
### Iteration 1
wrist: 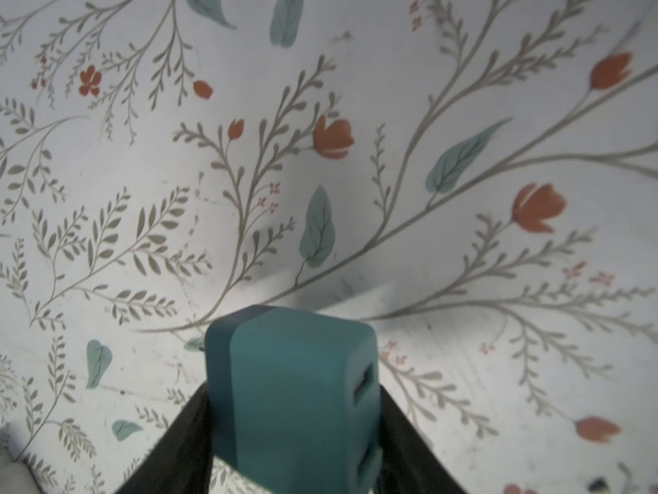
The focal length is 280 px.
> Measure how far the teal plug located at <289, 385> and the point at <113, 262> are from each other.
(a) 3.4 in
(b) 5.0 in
(b)
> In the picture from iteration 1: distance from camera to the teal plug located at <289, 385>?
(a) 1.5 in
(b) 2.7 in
(b)

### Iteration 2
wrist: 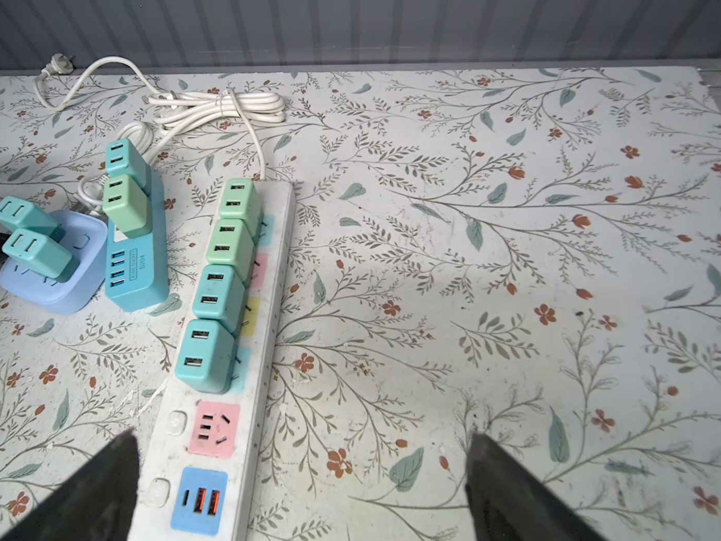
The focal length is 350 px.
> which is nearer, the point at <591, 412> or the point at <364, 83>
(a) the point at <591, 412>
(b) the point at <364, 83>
(a)
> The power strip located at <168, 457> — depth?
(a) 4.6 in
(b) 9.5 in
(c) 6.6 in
(b)
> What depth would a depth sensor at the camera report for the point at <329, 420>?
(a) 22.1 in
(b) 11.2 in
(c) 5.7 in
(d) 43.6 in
(b)
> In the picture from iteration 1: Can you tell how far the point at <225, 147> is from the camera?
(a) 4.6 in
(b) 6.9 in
(a)
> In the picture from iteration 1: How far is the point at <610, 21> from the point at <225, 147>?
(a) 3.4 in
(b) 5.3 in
(b)
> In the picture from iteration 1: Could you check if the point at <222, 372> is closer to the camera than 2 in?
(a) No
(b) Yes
(a)
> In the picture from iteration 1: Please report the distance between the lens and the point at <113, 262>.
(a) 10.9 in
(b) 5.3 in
(b)
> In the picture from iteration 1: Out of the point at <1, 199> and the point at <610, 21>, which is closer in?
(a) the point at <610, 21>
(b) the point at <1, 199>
(a)
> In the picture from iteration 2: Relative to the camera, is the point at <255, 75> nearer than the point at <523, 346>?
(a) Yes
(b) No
(b)
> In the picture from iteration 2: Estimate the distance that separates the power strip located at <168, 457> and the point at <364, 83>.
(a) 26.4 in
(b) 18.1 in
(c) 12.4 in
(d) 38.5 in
(b)
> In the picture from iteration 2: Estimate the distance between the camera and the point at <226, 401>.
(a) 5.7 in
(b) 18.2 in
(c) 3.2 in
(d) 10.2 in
(d)
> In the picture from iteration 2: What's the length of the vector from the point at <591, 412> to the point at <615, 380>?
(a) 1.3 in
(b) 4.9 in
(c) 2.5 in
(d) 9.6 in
(a)
